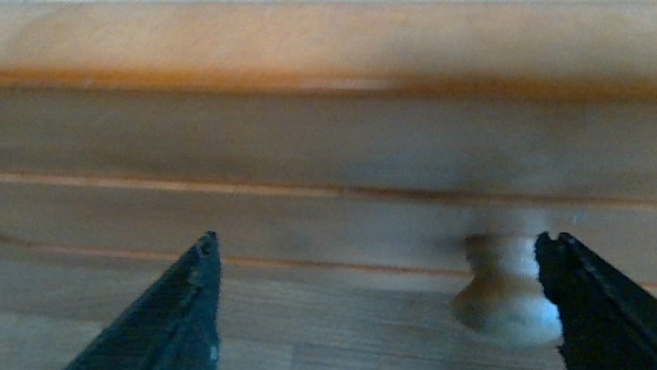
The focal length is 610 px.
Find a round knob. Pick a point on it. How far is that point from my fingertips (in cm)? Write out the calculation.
Where the fingertips would meet: pixel (374, 248), depth ≈ 10.0 cm
Round knob: pixel (506, 294), depth ≈ 10.8 cm
Forward = object depth - fingertip depth = 10.8 - 10.0 = 0.8 cm
Right of the fingertips ≈ 2.4 cm
Down from the fingertips ≈ 1.0 cm
Total distance = √(forward² + right² + down²) = √(0.8² + 2.4² + 1.0²) = 2.7 cm
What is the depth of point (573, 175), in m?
0.089
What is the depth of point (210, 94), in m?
0.076
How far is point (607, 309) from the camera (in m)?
0.080
